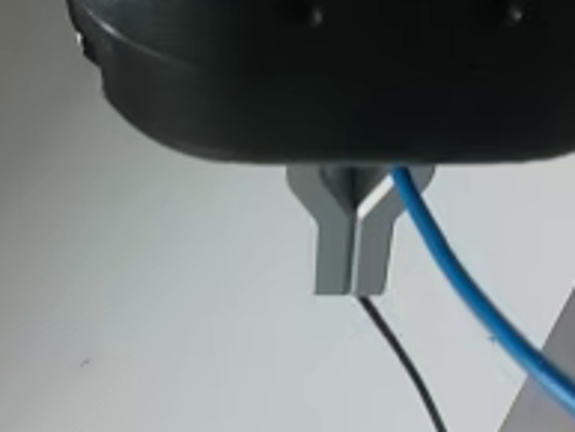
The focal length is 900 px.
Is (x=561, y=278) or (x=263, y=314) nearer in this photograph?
(x=561, y=278)

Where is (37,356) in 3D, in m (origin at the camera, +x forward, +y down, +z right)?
(1.441, 0.225, -0.401)

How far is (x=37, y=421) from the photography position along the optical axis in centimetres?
136.3

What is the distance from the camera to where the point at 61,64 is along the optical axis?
6.253 ft

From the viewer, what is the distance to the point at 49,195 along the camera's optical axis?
166.8 centimetres

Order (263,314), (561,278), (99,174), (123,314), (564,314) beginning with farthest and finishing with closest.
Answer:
(99,174) → (123,314) → (263,314) → (561,278) → (564,314)

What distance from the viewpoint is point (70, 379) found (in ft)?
4.541

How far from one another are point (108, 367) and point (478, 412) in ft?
1.890

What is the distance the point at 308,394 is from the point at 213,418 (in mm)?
143

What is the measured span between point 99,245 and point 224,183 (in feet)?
0.794

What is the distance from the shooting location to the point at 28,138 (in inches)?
70.75

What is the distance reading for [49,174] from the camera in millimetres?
1704

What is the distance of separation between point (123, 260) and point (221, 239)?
0.183 metres

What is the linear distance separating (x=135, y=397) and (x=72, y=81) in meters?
0.788

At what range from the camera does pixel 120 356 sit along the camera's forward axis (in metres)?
1.368

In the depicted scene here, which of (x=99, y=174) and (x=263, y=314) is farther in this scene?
(x=99, y=174)

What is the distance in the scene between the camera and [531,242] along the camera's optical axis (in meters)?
1.155

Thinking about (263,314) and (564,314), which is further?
(263,314)

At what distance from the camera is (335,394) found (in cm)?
117.7

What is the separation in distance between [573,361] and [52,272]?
4.238 feet

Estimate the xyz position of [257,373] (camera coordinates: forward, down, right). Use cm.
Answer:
(124.5, 21.9, -4.1)

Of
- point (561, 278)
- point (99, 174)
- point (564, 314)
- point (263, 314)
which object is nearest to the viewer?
point (564, 314)

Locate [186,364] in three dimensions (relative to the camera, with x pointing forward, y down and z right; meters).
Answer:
(1.305, 0.216, -0.147)
